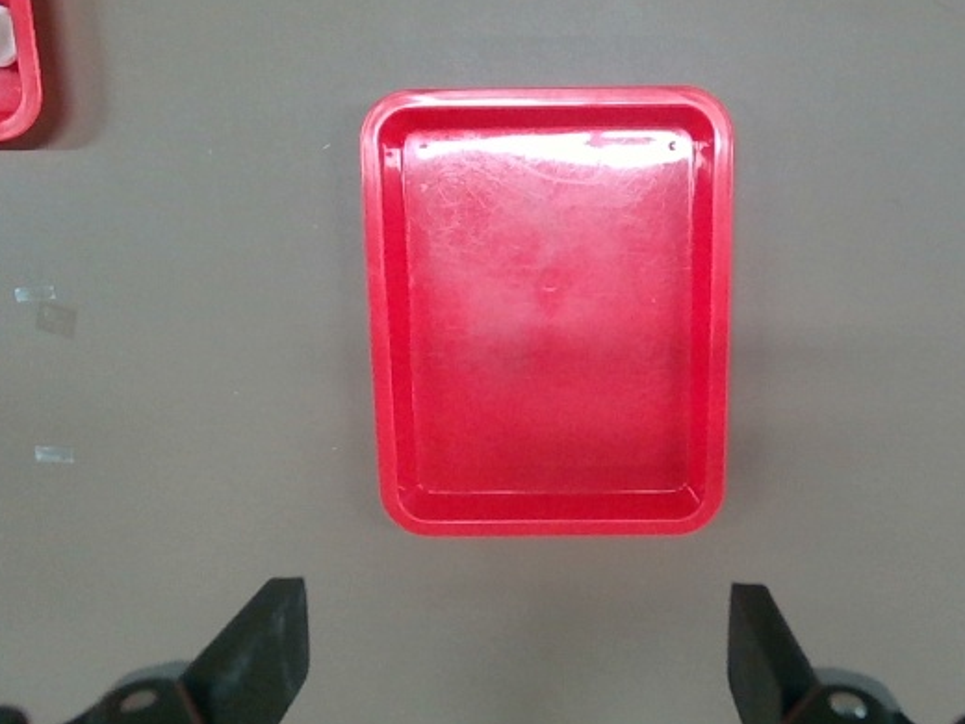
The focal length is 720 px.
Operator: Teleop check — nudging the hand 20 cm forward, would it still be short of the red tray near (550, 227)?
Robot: yep
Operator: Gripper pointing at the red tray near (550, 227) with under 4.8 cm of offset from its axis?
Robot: nope
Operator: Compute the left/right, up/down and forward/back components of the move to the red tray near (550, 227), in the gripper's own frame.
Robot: left 0.2 cm / up 9.8 cm / forward 39.4 cm
